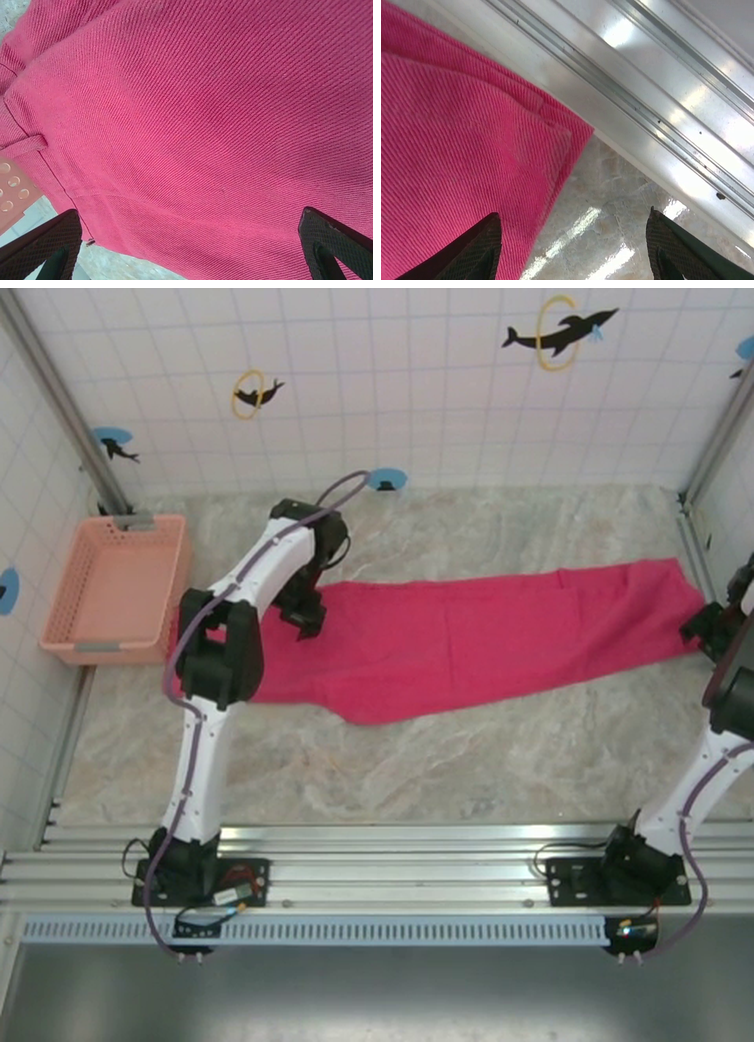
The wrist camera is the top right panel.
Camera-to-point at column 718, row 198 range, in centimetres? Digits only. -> 10.2
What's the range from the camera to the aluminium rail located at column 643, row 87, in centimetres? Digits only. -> 9.4
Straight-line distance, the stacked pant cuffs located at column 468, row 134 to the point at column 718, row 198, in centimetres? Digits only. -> 11.5
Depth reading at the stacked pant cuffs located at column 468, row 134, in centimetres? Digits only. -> 10.0
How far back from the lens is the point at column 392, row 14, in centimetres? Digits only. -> 9.3
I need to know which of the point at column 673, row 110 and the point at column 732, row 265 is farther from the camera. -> point at column 673, row 110
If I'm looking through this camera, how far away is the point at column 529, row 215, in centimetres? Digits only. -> 10.8
